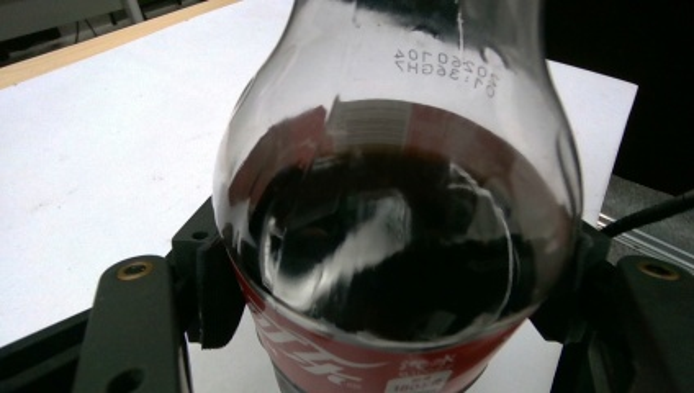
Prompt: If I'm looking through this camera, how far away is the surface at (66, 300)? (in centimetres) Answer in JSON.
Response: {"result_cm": 19.6}

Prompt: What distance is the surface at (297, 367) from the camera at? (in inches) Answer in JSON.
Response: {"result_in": 3.0}

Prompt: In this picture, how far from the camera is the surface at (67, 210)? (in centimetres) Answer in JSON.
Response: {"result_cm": 24.0}

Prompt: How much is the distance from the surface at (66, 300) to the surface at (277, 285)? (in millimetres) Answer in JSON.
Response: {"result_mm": 199}

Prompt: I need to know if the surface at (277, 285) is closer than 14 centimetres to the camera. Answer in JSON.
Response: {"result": true}

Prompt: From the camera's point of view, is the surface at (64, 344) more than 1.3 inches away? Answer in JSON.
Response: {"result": true}

